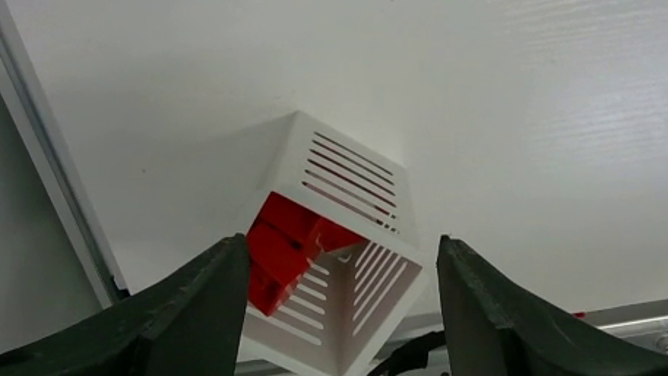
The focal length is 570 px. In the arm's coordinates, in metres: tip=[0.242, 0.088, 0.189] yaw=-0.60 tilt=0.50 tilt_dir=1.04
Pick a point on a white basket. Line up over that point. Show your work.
White basket: at (355, 294)
Going straight down, the gripper lands at: (365, 89)
Offset right in the image ≈ -0.003 m
Offset up in the image ≈ -0.103 m
Image right, in the arm's axes = (cos(yaw), sin(yaw)) = (cos(-0.60), sin(-0.60)) = (0.825, -0.565)
Image up, in the arm's axes = (-sin(yaw), cos(yaw)) = (0.565, 0.825)
Move = offset right × image right + offset up × image up = -0.003 × (0.825, -0.565) + (-0.103) × (0.565, 0.825) = (-0.061, -0.083) m
Goal = tip + move = (0.242, 0.088) + (-0.061, -0.083) = (0.181, 0.005) m
Distance to move = √((-0.061)² + (-0.083)²) = 0.103 m
Lined up before the move (within 0.02 m)? 0.103 ≥ 0.02, so no
